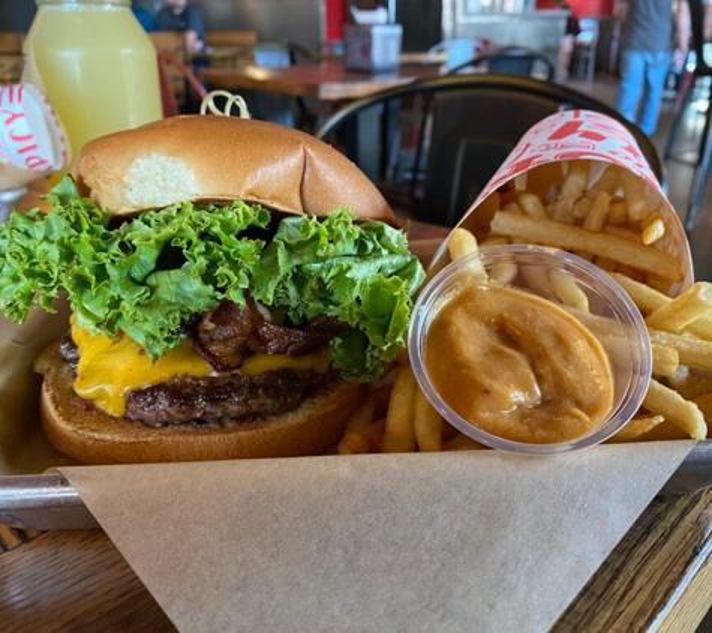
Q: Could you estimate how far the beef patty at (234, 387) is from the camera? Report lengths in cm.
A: 35.2 cm.
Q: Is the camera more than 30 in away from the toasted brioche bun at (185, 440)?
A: No.
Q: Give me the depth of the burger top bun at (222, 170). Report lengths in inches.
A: 13.2 in.
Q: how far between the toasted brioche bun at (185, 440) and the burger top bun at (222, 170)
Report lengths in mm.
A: 91 mm.
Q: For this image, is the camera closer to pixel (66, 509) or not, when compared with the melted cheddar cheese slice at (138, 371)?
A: Yes.
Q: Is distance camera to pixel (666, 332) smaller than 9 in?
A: No.
